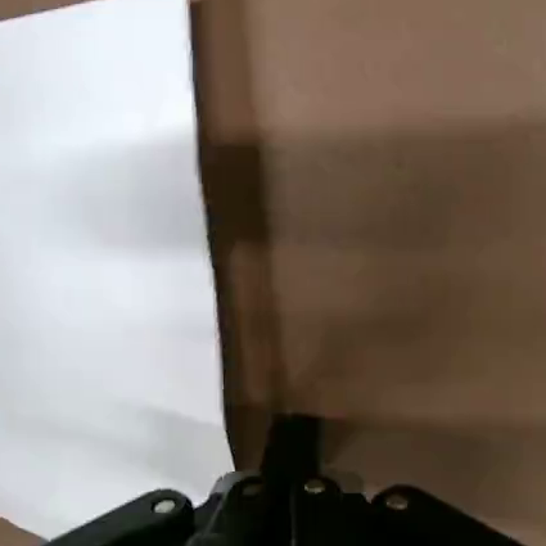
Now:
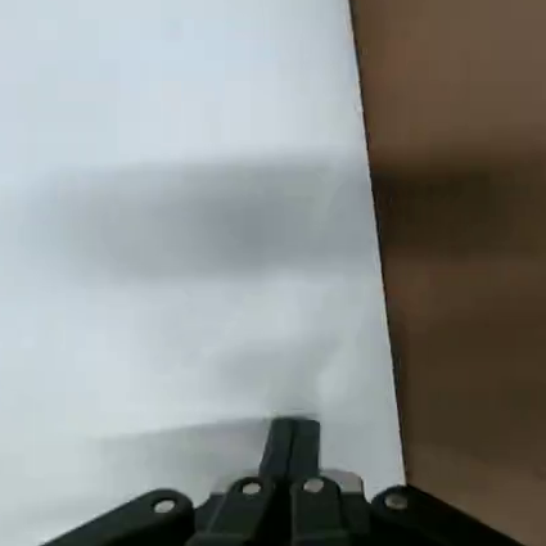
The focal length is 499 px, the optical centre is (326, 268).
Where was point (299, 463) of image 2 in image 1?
on the gripper
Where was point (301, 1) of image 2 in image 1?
out of view
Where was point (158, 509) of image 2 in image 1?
on the gripper
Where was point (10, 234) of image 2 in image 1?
out of view
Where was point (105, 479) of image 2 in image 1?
out of view
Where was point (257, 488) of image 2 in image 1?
on the gripper
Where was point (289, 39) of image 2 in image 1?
out of view
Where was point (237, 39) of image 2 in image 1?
out of view
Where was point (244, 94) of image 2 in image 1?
out of view
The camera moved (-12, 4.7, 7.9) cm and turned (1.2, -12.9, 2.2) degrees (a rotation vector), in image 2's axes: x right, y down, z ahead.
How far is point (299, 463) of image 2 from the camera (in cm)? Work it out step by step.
Match in image 1: it moves with the camera, so can't triangulate
Depth: about 12.2 cm
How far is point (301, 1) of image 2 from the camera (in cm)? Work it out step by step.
Match in image 1: out of view, so can't triangulate
Depth: about 13.2 cm
